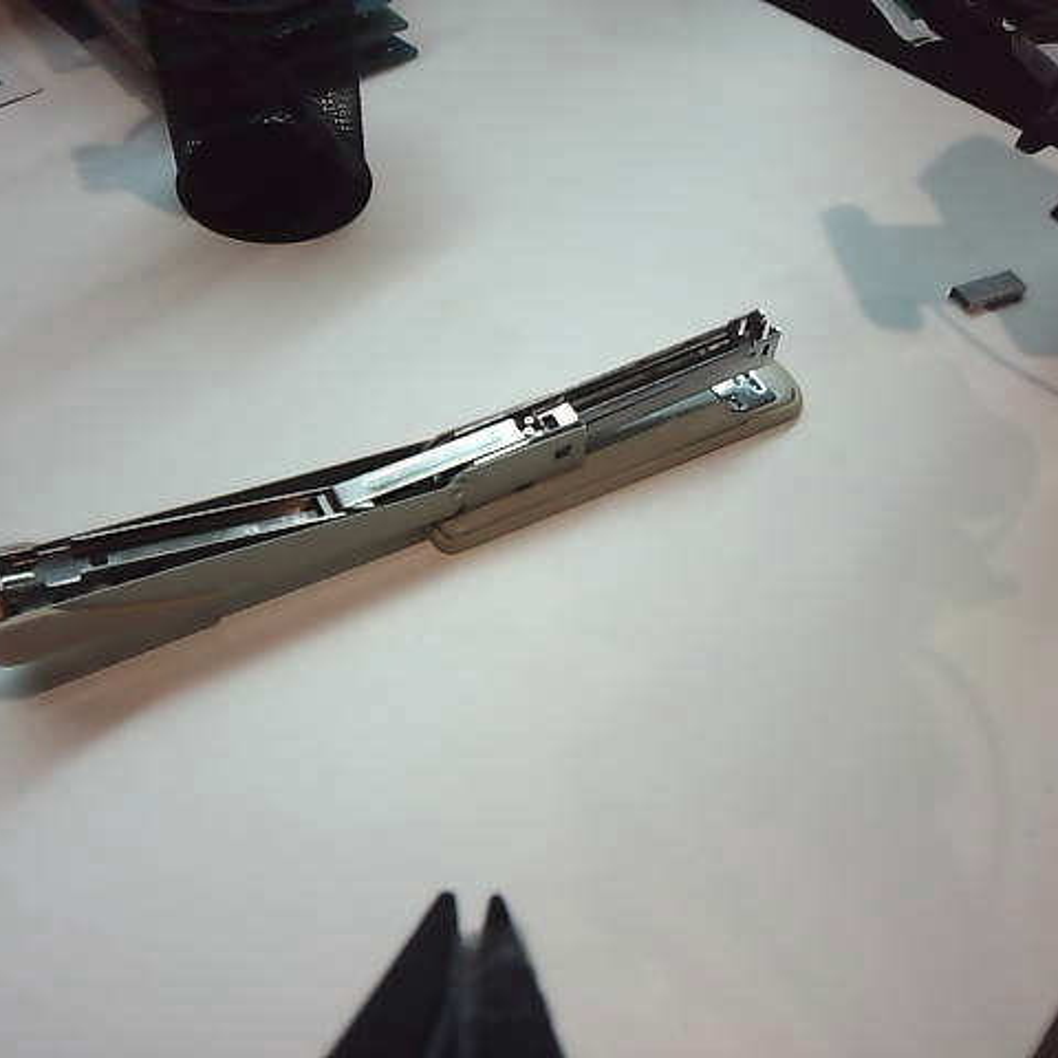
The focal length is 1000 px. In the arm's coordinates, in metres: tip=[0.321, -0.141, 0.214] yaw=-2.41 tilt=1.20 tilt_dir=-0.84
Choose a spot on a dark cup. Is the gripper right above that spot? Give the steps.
Dark cup: at (261, 82)
Spot straight below the gripper: below the picture
Gap right in the picture ≈ -0.113 m
Gap up in the picture ≈ 0.344 m
Picture right, in the arm's axes = (cos(yaw), sin(yaw)) = (cos(-2.41), sin(-2.41)) = (-0.744, -0.668)
Picture up, in the arm's axes = (-sin(yaw), cos(yaw)) = (0.668, -0.744)
Move = gap right * picture right + gap up * picture up = -0.113 * (-0.744, -0.668) + 0.344 * (0.668, -0.744) = (0.314, -0.180) m
Goal = tip + move = (0.321, -0.141) + (0.314, -0.180) = (0.635, -0.321) m
Length of the move = sqrt(0.314^2 + (-0.180)^2) = 0.362 m
Lined up (within 0.02 m)? 0.362 >= 0.02, so no
